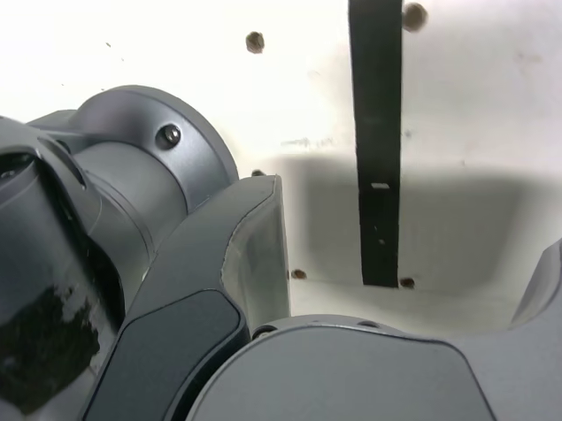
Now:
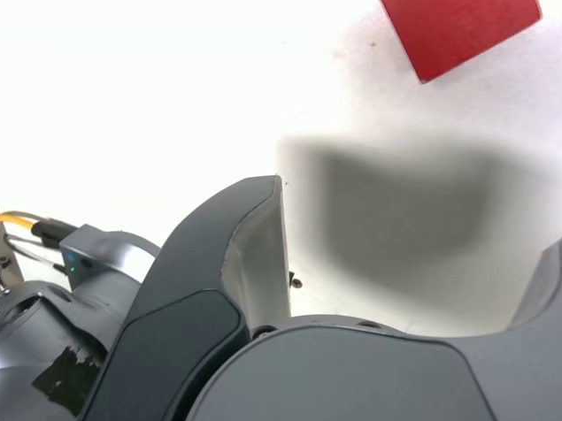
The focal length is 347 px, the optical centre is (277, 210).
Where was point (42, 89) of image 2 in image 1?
out of view
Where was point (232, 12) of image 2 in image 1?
out of view
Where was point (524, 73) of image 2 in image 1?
out of view
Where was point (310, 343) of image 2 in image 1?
on the gripper
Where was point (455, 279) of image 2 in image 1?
out of view
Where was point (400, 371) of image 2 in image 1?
on the gripper
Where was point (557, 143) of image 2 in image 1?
out of view
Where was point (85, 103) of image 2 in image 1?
out of view
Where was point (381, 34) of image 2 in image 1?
out of view
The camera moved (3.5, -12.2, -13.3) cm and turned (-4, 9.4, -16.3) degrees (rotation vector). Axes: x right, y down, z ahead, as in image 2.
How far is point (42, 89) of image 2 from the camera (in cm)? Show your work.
Match in image 1: out of view, so can't triangulate
Depth ≈ 24.2 cm
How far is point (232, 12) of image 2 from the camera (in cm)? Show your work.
Match in image 1: out of view, so can't triangulate
Depth ≈ 17.7 cm
